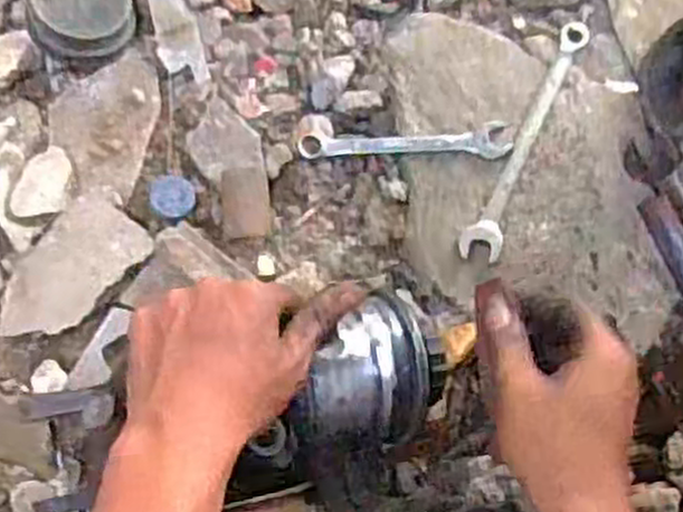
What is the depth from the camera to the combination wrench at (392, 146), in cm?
61.3
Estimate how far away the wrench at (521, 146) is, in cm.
61.9
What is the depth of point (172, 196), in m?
0.607
